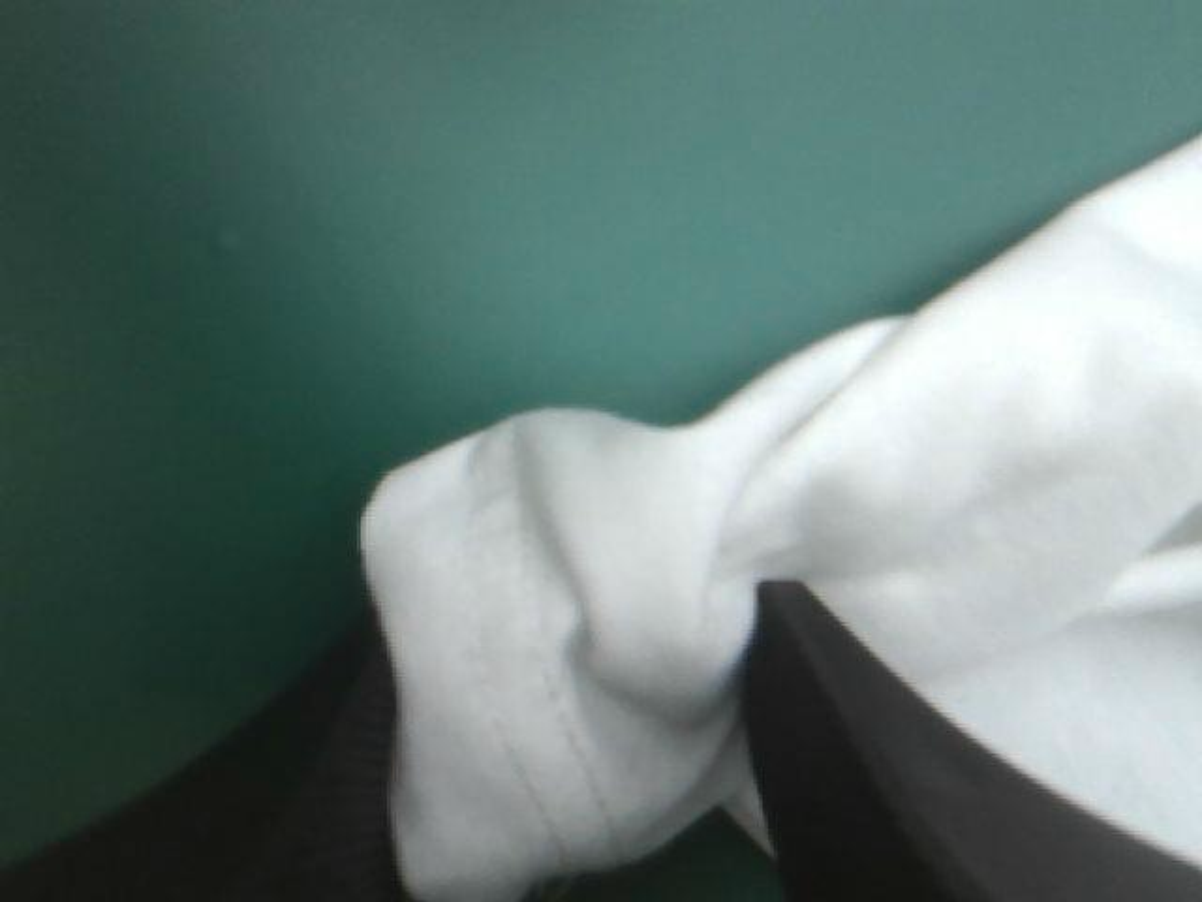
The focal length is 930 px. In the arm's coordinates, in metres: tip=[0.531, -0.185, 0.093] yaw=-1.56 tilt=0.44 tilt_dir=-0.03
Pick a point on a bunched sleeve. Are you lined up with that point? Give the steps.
Bunched sleeve: at (585, 637)
Going straight down, the gripper lands at: (605, 648)
Error right in the picture ≈ -0.002 m
Error up in the picture ≈ 0.004 m
Picture right, in the arm's axes = (cos(yaw), sin(yaw)) = (cos(-1.56), sin(-1.56)) = (0.011, -1.000)
Picture up, in the arm's axes = (-sin(yaw), cos(yaw)) = (1.000, 0.011)
Move = error right * picture right + error up * picture up = -0.002 * (0.011, -1.000) + 0.004 * (1.000, 0.011) = (0.004, 0.002) m
New position = tip + move = (0.531, -0.185) + (0.004, 0.002) = (0.535, -0.183) m
Distance to move = sqrt(0.004^2 + 0.002^2) = 0.004 m
Lined up (within 0.02 m)? 0.004 < 0.02, so yes
